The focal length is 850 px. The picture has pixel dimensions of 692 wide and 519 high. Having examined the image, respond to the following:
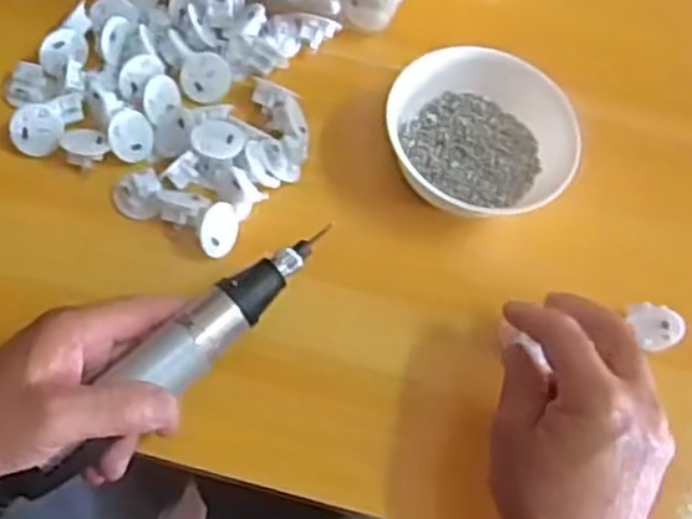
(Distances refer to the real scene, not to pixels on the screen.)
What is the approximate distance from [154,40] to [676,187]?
0.361 meters

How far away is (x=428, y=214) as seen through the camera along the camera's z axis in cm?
57.8

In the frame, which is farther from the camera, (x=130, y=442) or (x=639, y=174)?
(x=639, y=174)

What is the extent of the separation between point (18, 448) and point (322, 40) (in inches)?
13.31

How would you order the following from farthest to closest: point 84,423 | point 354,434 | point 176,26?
point 176,26 > point 354,434 > point 84,423

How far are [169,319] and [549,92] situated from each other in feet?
0.903

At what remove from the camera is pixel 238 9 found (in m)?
0.568

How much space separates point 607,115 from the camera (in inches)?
25.17

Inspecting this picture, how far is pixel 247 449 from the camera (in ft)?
1.533

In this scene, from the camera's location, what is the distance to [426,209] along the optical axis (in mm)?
579

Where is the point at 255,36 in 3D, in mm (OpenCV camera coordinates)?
(-64, -152, 570)

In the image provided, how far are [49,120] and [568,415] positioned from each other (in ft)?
1.128

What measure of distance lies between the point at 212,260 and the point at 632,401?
0.238m

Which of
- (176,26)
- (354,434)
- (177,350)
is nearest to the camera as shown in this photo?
(177,350)

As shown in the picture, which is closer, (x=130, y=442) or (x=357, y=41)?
(x=130, y=442)

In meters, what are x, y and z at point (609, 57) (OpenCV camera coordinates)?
(0.186, -0.148, 0.651)

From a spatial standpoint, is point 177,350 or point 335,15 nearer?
point 177,350

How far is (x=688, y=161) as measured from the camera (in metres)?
0.611

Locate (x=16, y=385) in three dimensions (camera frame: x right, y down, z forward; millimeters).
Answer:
(-154, 58, 380)

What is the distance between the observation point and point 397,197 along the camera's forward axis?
1.914ft

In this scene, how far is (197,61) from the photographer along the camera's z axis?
0.549m

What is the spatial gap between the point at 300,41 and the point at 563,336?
271 millimetres

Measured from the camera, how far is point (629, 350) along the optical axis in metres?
0.450
